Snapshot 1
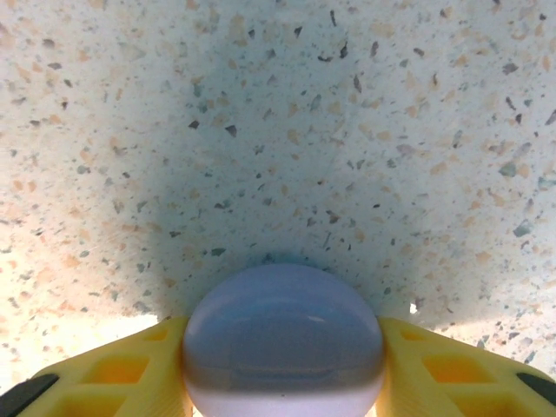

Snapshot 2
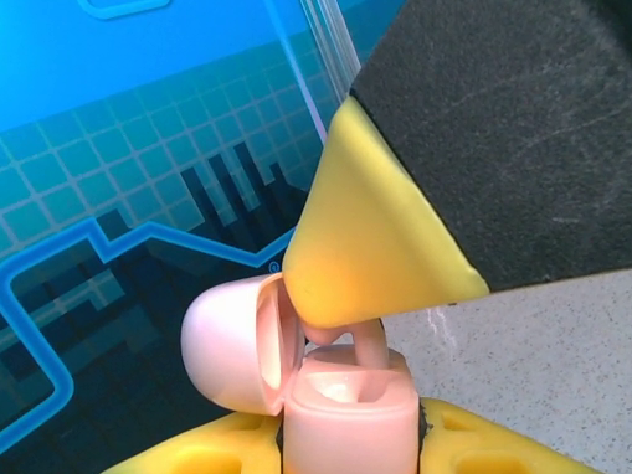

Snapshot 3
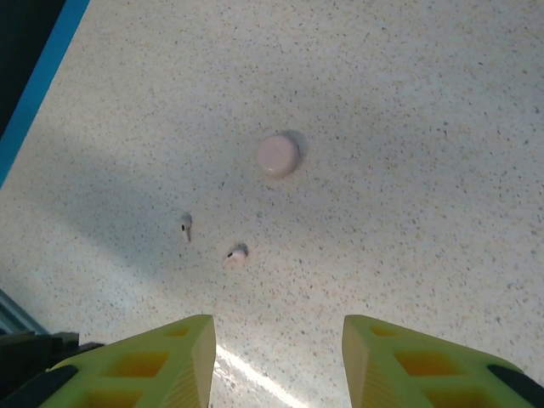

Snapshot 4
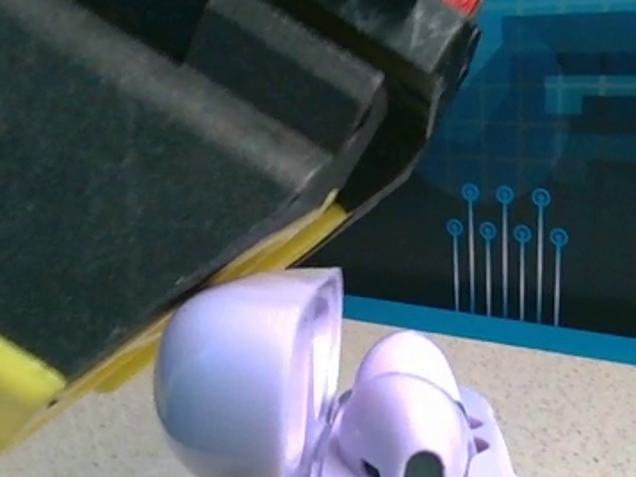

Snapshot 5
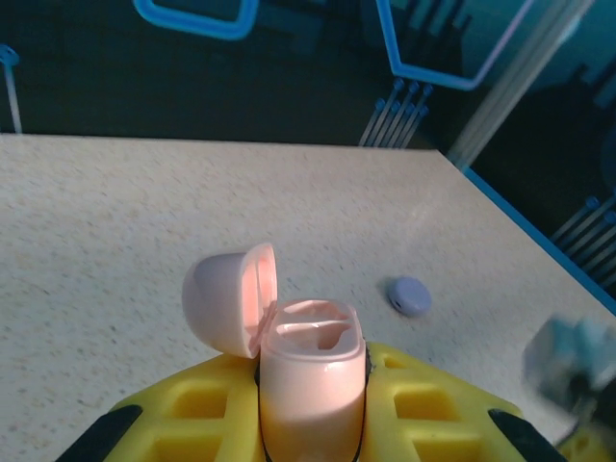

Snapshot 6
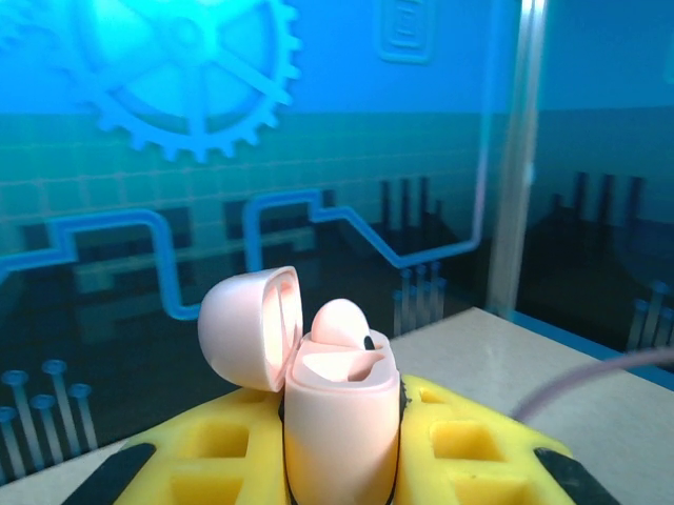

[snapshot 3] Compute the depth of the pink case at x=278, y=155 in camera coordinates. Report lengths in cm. roughly 37.3 centimeters
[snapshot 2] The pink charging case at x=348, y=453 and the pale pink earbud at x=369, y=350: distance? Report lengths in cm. roughly 1.9 centimeters
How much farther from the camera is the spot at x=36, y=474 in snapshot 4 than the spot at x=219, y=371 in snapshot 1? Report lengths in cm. 47.9 centimeters
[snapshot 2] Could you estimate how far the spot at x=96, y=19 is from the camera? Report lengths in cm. roughly 54.6 centimeters
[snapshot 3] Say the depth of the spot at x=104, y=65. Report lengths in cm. roughly 52.4 centimeters
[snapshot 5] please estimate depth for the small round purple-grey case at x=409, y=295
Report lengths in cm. roughly 41.3 centimeters
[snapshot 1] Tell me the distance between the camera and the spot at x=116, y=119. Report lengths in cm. roughly 7.7 centimeters
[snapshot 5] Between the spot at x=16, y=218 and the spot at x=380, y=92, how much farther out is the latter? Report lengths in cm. roughly 28.1 centimeters
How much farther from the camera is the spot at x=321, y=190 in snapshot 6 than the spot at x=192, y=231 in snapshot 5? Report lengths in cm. 21.4 centimeters
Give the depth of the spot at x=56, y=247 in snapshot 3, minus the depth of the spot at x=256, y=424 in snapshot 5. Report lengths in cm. 42.5 centimeters
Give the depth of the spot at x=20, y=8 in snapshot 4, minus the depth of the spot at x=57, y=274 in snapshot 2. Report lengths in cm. -42.8 centimeters
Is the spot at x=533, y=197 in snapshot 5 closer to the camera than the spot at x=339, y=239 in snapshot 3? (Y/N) N
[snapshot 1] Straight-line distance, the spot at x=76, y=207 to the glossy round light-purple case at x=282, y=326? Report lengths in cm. roughly 5.9 centimeters
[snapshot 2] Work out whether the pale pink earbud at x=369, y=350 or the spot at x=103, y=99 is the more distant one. the spot at x=103, y=99
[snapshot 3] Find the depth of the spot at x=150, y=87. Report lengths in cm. roughly 48.2 centimeters
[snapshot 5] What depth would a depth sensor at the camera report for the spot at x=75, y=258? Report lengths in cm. roughly 32.6 centimeters
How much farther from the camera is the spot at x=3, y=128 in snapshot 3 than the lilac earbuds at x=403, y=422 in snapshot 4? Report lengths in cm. 53.0 centimeters
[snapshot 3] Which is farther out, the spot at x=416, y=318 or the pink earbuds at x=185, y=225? the pink earbuds at x=185, y=225
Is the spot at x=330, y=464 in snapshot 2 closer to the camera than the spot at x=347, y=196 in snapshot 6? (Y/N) Y
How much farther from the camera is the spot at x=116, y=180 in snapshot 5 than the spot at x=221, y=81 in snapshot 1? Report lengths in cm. 33.9 centimeters
